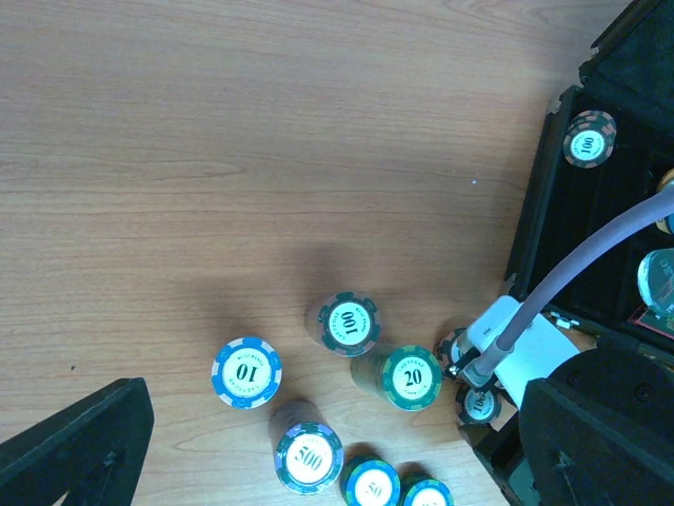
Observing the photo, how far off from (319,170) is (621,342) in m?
0.280

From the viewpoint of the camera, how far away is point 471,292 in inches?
13.65

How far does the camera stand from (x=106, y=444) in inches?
3.06

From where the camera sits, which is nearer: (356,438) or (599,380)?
(599,380)

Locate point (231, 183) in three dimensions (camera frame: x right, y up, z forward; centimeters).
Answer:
(-7.9, 5.6, 32.1)

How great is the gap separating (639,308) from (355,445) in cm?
27.7

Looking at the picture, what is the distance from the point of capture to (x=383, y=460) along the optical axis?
1.013ft

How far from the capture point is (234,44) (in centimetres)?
34.0

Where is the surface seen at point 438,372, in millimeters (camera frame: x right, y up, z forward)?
(67, -74, 260)

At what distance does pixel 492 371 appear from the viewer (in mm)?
228

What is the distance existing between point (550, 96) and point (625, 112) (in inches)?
2.57

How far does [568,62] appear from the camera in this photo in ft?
1.338

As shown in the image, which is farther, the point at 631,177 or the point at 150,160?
the point at 631,177

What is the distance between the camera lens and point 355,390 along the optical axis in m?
0.314

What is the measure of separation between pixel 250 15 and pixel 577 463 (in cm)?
38.2

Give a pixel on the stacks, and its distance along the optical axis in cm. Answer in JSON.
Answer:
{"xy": [309, 456], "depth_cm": 23.3}

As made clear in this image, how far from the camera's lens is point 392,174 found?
1.147 ft
